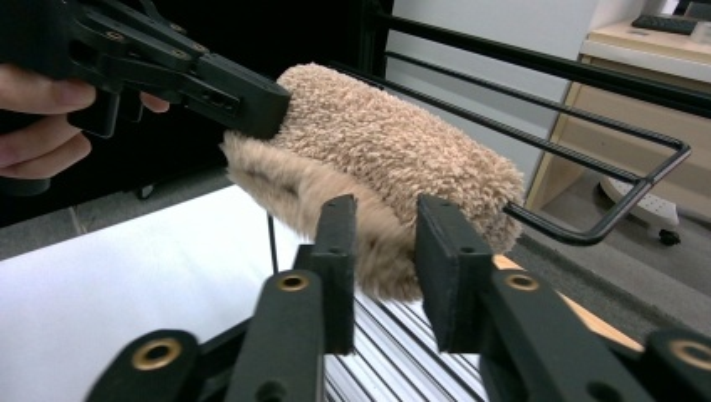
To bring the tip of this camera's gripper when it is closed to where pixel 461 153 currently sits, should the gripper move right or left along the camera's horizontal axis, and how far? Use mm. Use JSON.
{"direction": "right", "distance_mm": 33}

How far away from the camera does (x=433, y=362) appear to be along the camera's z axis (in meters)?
0.352

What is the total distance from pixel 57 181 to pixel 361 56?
3.968ft

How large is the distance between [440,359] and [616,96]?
3.834 feet

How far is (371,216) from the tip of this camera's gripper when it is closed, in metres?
0.025

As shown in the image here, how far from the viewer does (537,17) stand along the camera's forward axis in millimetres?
1151

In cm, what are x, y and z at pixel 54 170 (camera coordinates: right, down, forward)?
(-15.4, -1.6, 18.5)

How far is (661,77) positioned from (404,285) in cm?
124.5

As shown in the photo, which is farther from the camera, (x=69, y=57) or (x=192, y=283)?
(x=192, y=283)

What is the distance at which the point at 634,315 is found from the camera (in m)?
1.143

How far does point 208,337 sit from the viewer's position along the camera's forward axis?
1.188ft

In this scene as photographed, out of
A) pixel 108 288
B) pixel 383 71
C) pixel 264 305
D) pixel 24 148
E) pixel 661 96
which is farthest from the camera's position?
pixel 383 71

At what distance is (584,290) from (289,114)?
136.5cm

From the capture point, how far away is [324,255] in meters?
0.074

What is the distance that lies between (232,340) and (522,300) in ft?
0.171

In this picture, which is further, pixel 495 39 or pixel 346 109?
pixel 495 39

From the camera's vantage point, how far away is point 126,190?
147.1 centimetres

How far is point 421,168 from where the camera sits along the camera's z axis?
0.138 metres

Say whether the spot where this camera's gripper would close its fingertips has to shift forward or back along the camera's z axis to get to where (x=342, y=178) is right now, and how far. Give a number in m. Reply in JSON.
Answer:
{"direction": "forward", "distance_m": 0.036}

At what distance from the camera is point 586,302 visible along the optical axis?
46.46 inches

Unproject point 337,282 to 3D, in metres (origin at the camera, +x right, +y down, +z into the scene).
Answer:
(-0.003, 0.016, 0.074)

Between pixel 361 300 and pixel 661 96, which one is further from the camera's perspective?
pixel 661 96

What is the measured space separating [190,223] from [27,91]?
38.4cm

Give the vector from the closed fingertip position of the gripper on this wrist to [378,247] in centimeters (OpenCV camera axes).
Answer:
(0.0, 0.8, 1.8)

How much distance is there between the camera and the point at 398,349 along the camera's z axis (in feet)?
1.188

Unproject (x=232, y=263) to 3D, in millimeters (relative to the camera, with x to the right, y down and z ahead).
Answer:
(-149, 76, 443)

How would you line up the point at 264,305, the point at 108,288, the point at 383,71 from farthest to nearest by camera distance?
the point at 383,71
the point at 108,288
the point at 264,305
